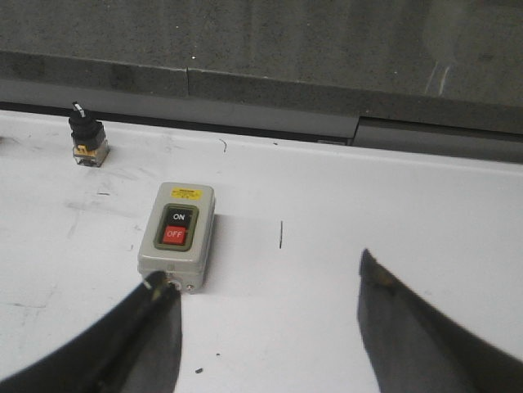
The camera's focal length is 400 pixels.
To bring the tool in line with the grey switch box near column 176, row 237, nudge it left.
Ignoring sideways offset, the grey switch box is ahead of the fingertips along the gripper's pointing direction by 22.4 centimetres.
